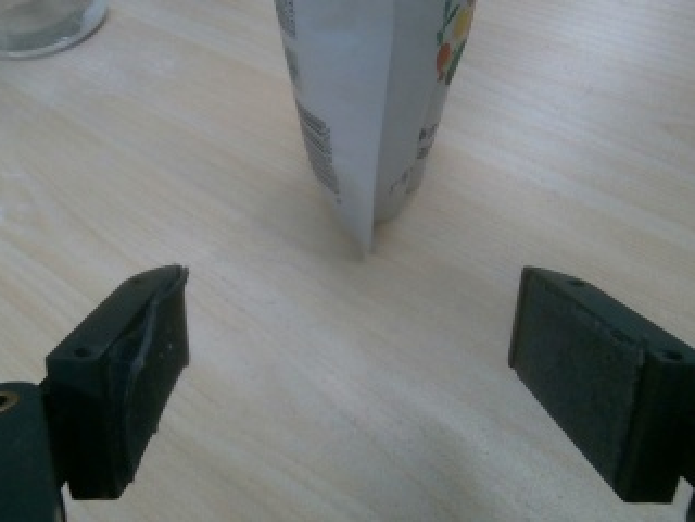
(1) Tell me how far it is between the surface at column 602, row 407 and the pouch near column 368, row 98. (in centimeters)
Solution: 8.8 cm.
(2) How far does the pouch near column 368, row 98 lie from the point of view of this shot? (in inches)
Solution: 4.9 in.
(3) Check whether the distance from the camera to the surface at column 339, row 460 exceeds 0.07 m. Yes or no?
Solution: Yes.
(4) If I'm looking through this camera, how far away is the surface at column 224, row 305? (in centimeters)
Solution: 15.2 cm.
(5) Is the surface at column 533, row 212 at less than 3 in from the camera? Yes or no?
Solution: No.
